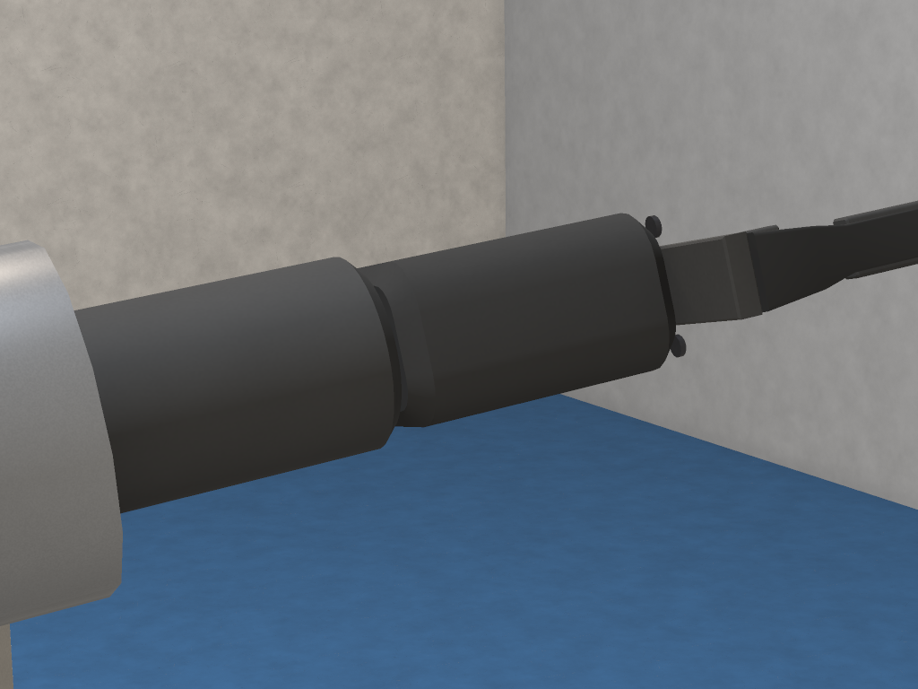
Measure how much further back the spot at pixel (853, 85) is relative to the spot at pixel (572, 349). 331 cm
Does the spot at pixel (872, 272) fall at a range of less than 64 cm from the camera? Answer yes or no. Yes
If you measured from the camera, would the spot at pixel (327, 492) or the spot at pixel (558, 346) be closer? The spot at pixel (558, 346)
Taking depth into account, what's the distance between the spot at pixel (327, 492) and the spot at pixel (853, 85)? 134 cm
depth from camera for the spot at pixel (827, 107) 378 cm
